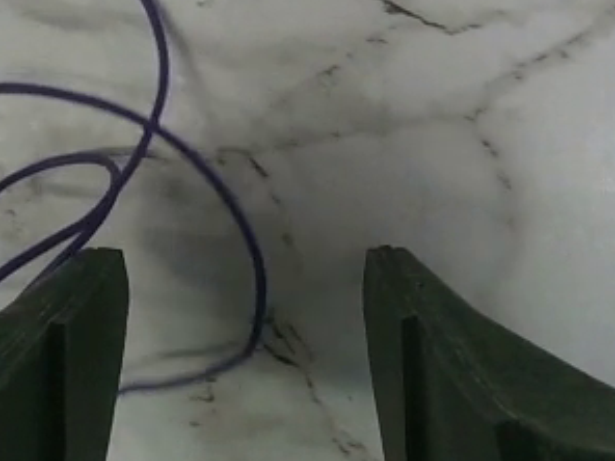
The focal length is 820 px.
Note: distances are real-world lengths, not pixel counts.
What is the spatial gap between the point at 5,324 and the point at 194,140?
60 millimetres

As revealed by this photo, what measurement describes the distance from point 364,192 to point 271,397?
0.049 m

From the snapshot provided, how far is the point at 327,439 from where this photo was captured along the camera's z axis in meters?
0.170

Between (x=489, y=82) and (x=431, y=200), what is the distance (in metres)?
0.024

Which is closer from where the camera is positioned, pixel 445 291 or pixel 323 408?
pixel 445 291

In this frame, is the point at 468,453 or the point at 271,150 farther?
the point at 271,150

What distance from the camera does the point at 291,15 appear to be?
14.1 centimetres

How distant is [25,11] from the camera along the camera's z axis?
0.150 m

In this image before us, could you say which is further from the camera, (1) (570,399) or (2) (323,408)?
(2) (323,408)

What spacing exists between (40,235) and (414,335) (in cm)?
9.2

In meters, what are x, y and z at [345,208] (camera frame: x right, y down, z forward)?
(0.007, -0.004, 0.152)

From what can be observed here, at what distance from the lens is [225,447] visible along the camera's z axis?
0.176 m

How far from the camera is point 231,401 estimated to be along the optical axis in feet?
0.563

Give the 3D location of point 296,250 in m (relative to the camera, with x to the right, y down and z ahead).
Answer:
(-0.002, 0.004, 0.157)

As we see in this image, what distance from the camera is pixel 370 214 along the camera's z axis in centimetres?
15.1

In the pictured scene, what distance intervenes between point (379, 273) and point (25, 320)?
0.059m

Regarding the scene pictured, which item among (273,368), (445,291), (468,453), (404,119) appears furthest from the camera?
(273,368)

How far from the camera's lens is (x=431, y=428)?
3.74 inches

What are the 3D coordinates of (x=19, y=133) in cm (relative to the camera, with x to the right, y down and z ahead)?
(-5.7, -1.9, 15.9)

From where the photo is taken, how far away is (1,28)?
5.97 inches

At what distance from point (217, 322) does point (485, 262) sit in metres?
0.054

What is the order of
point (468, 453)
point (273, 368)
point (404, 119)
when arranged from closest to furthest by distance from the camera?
point (468, 453)
point (404, 119)
point (273, 368)

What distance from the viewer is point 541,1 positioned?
0.133 meters
